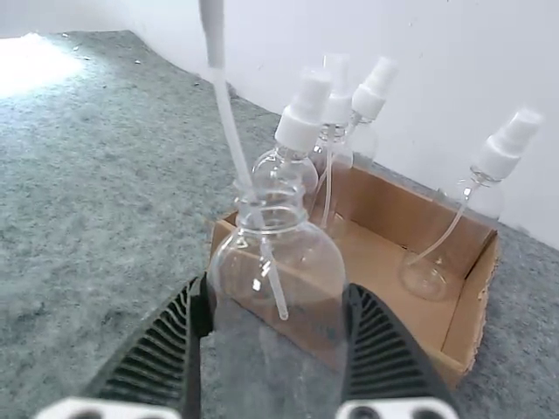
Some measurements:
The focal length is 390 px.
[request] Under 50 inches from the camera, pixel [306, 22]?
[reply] yes
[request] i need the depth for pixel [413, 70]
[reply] 470 millimeters
